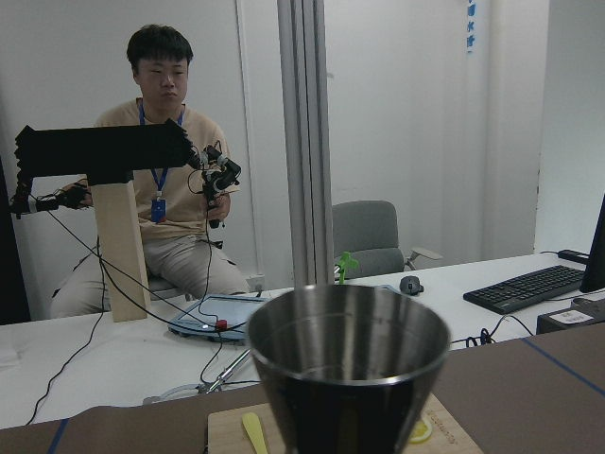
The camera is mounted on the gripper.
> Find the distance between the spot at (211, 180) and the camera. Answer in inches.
about 50.5 inches
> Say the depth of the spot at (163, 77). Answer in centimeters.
about 146.1 centimeters
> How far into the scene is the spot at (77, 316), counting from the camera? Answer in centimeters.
about 131.2 centimeters
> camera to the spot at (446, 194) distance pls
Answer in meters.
about 2.916 meters
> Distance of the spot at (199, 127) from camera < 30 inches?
no
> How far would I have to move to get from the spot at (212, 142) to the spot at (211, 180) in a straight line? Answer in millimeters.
about 473 millimeters
